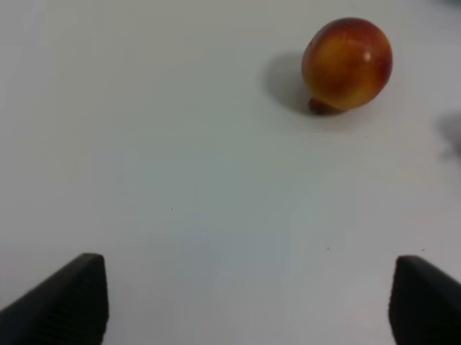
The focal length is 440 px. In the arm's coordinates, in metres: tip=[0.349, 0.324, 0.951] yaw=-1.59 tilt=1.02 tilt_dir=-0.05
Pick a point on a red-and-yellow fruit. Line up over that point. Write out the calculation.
Red-and-yellow fruit: at (347, 65)
Where the gripper would land: below the image
Error right in the image ≈ 0.096 m
Error up in the image ≈ 0.233 m
Image right, in the arm's axes = (cos(yaw), sin(yaw)) = (cos(-1.59), sin(-1.59)) = (-0.019, -1.000)
Image up, in the arm's axes = (-sin(yaw), cos(yaw)) = (1.000, -0.019)
Move = error right * image right + error up * image up = 0.096 * (-0.019, -1.000) + 0.233 * (1.000, -0.019) = (0.231, -0.100) m
New position = tip + move = (0.349, 0.324) + (0.231, -0.100) = (0.580, 0.224) m
Length of the move = sqrt(0.231^2 + (-0.100)^2) = 0.252 m
Lined up already (within 0.02 m)? 0.252 >= 0.02, so no
